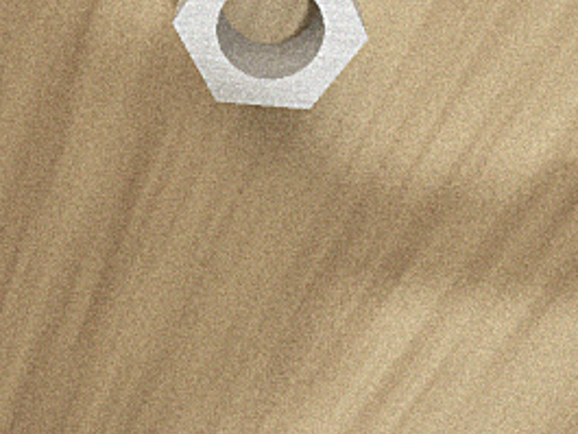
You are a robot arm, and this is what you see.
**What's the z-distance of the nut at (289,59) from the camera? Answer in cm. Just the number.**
13

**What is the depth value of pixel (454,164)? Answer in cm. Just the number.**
15

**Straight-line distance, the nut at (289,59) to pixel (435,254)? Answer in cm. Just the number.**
5

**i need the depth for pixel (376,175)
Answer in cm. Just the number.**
16

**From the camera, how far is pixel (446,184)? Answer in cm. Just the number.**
16

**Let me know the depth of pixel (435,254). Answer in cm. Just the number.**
17

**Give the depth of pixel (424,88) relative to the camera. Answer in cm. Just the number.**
14

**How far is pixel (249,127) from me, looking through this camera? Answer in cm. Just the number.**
15

